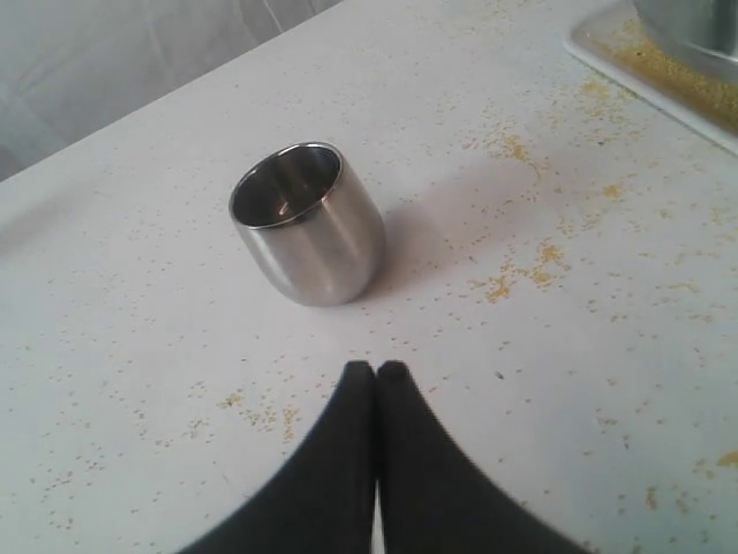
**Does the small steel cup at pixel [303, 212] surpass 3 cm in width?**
yes

